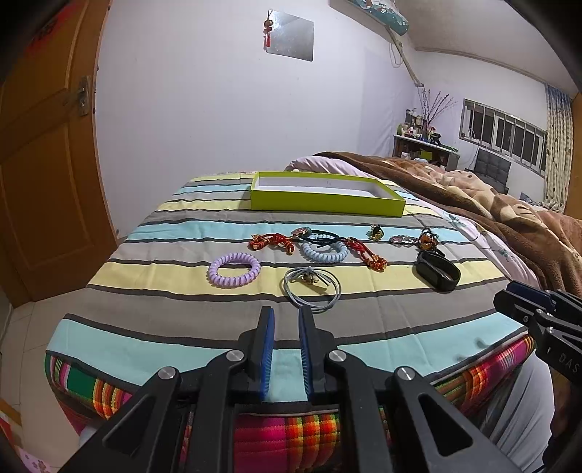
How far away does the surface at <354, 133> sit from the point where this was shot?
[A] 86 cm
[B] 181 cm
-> B
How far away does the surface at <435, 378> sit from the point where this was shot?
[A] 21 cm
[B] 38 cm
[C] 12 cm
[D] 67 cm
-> C
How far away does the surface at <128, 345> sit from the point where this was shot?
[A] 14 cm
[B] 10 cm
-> A
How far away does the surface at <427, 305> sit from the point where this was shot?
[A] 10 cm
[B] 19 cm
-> B
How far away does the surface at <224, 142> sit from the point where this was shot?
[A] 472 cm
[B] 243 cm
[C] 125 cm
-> C
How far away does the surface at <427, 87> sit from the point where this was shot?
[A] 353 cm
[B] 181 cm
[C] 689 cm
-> B
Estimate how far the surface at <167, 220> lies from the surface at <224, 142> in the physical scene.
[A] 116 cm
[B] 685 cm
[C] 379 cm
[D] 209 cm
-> A
